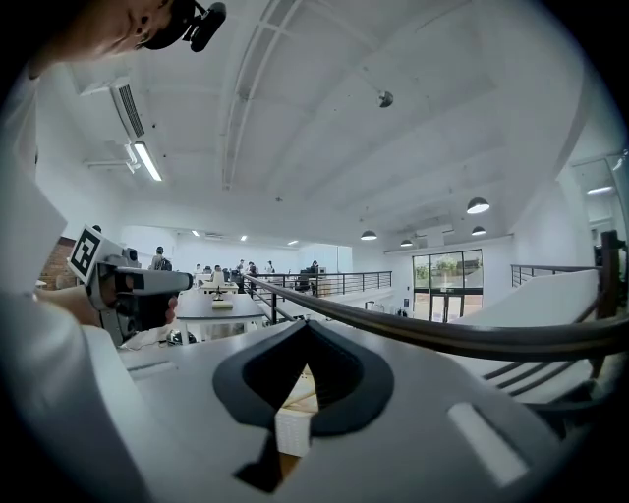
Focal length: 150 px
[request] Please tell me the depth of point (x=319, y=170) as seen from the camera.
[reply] 3.514 meters.
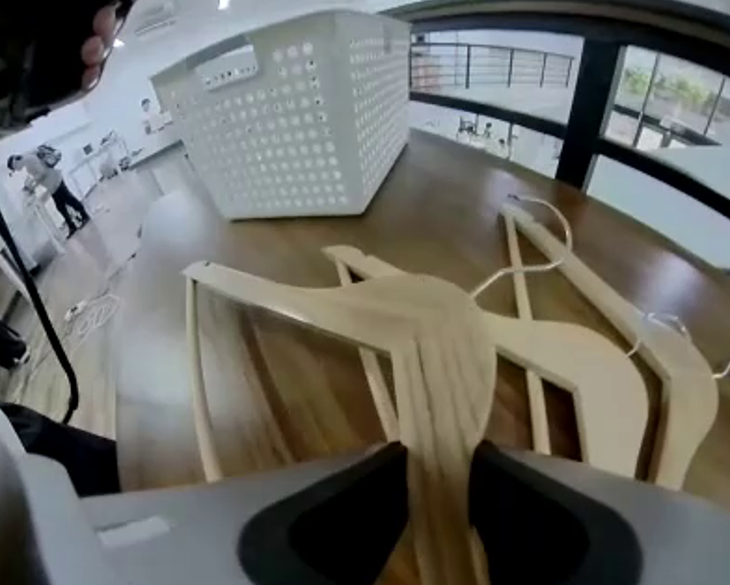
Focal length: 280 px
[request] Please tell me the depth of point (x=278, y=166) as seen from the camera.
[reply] 0.321 meters.
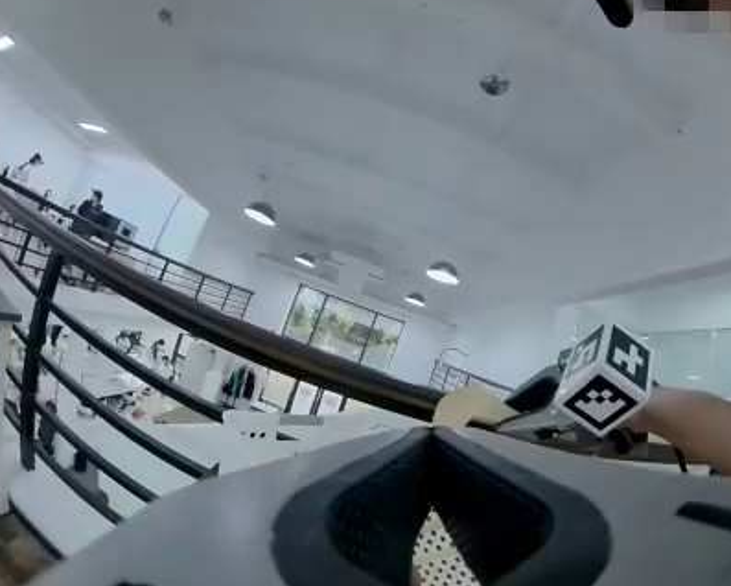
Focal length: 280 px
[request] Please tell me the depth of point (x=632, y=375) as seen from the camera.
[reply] 0.167 meters.
